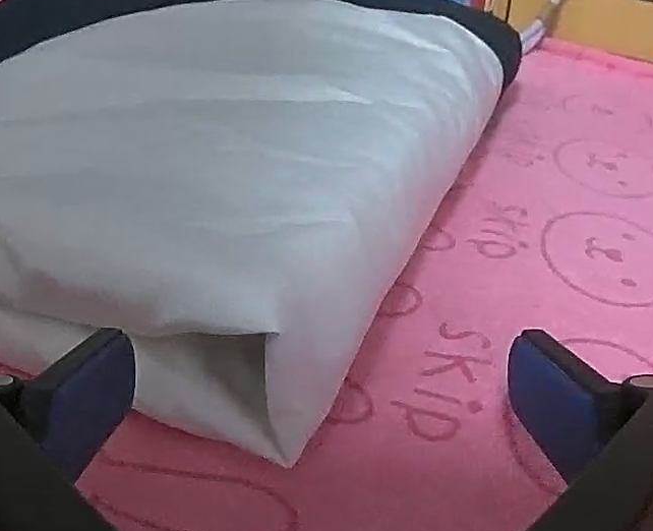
I want to know how far point (213,241) is from the camera.
(1) 12 centimeters (2) 41 centimeters (3) 18 centimeters (4) 27 centimeters
3
Length of the straight line joining point (561,94) and point (595,161)?
(1) 17 centimeters (2) 24 centimeters (3) 33 centimeters (4) 12 centimeters
4
i need the depth for point (230,230)
(1) 11 centimeters (2) 7 centimeters (3) 31 centimeters (4) 19 centimeters
4
camera to point (595,161) longer than camera to point (561,94)?
(1) Yes (2) No
2
